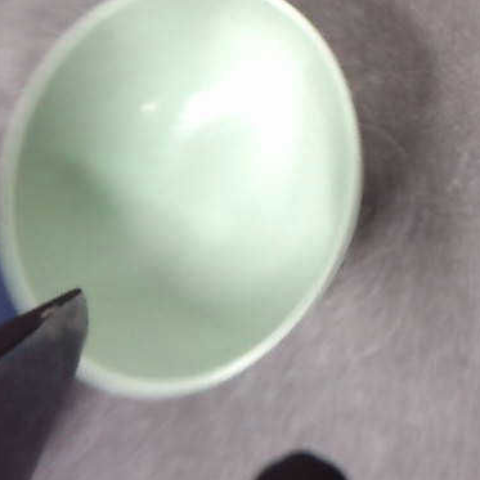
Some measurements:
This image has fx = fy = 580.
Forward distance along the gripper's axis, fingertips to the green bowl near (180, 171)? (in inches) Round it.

4 inches in the pointing direction.

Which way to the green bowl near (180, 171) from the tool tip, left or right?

I'd say left.

